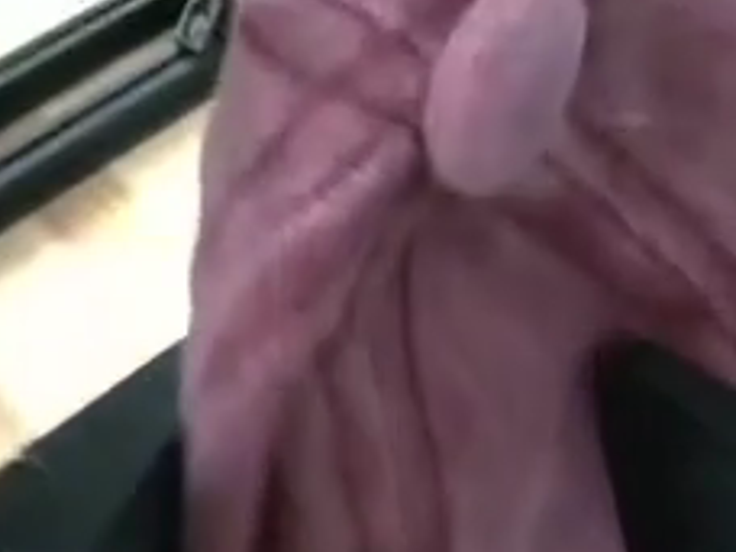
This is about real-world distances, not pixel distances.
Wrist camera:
Please compute the straight-line distance between the point at (560, 221) and the point at (327, 250). Roughly is fine. Use a full sentence.
Measured point to point, the point at (560, 221) and the point at (327, 250) are 1 inch apart.

How far away from the viewer does the point at (547, 130) sit? Roughly is fine. Use a full sentence.
The camera is separated from the point at (547, 130) by 3 inches.

What distance is the point at (327, 250) from the camera at? Roughly is fine. Tell me briefly.
The depth of the point at (327, 250) is 3 inches.

Distance between the point at (411, 46) and the point at (698, 146) please
Roughly is fine. Use a full sentence.
As the crow flies, the point at (411, 46) to the point at (698, 146) is 1 inch.

Between the point at (560, 4) and the point at (489, 527), how far is it? Roughly is fine. Use a full sentence.
Measured in 3D, the distance from the point at (489, 527) to the point at (560, 4) is 2 inches.

Taking 6 inches as the threshold, is the point at (698, 146) beyond it from the camera? Return a boolean.
false

the depth at the point at (560, 221)? Roughly is fine. Use a full sentence.
Along the camera's viewing axis, the point at (560, 221) is 4 inches out.

Tell me the distance from the camera to the point at (489, 527). Roughly is fine. Use a full sentence.
The point at (489, 527) lies at roughly 4 inches from the camera.

